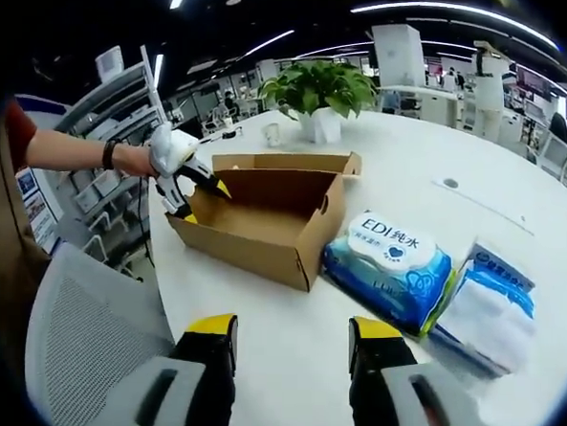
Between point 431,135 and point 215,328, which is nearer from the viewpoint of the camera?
point 215,328

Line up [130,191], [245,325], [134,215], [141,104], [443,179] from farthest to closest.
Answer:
[141,104], [130,191], [134,215], [443,179], [245,325]

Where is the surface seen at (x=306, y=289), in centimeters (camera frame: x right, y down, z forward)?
(2.9, 9.7, 24.2)

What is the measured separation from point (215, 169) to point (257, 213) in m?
0.15

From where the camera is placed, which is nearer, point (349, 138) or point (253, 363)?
point (253, 363)

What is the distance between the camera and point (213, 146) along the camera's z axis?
1.06 meters

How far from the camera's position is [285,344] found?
0.644ft

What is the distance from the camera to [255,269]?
10.92 inches

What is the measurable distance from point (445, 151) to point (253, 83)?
6246mm

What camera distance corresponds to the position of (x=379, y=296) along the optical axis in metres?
0.19

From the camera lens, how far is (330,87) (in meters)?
0.53

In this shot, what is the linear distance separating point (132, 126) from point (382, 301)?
262.2 cm

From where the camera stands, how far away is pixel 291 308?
23.3 cm

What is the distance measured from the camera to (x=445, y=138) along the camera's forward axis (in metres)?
0.55

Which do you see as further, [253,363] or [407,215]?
[407,215]

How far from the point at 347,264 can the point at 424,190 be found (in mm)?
282

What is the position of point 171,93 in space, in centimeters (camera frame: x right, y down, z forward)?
(-317.7, -341.3, 433.5)

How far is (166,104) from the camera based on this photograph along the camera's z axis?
173.17 inches

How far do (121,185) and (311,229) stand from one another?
7.398ft

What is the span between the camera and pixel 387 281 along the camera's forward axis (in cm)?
17.3

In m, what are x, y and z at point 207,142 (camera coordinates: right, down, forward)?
(-0.516, -0.487, 1.255)

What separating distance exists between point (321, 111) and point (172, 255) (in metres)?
0.58

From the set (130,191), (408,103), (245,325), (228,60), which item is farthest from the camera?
(228,60)
